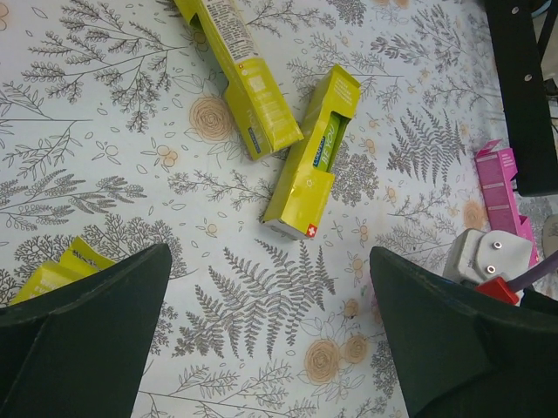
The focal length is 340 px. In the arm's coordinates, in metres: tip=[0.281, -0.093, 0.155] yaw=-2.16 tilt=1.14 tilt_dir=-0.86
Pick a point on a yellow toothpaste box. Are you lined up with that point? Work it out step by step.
Yellow toothpaste box: pixel (297, 205)
Where the gripper would land if it went straight down: (183, 263)
Offset right in the picture ≈ 0.080 m
Offset up in the picture ≈ 0.048 m
Picture right, in the arm's axes = (cos(yaw), sin(yaw)) = (cos(-2.16), sin(-2.16)) = (-0.556, -0.831)
Picture up, in the arm's axes = (-sin(yaw), cos(yaw)) = (0.831, -0.556)
Move = offset right · picture right + offset up · picture up = 0.080 · (-0.556, -0.831) + 0.048 · (0.831, -0.556) = (-0.005, -0.093) m
New position = tip + move = (0.281, -0.093) + (-0.005, -0.093) = (0.276, -0.186) m
Distance to move = √((-0.005)² + (-0.093)²) = 0.093 m
Lined up (within 0.02 m)? 0.093 ≥ 0.02, so no
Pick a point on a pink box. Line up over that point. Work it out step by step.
Pink box: pixel (497, 169)
Where the gripper would land if it went straight down: (183, 263)
Offset right in the picture ≈ 0.394 m
Offset up in the picture ≈ 0.130 m
Picture right, in the arm's axes = (cos(yaw), sin(yaw)) = (cos(-2.16), sin(-2.16)) = (-0.556, -0.831)
Picture up, in the arm's axes = (-sin(yaw), cos(yaw)) = (0.831, -0.556)
Move = offset right · picture right + offset up · picture up = 0.394 · (-0.556, -0.831) + 0.130 · (0.831, -0.556) = (-0.111, -0.400) m
New position = tip + move = (0.281, -0.093) + (-0.111, -0.400) = (0.170, -0.493) m
Distance to move = √((-0.111)² + (-0.400)²) = 0.415 m
Already lined up (within 0.02 m)? 0.415 ≥ 0.02, so no
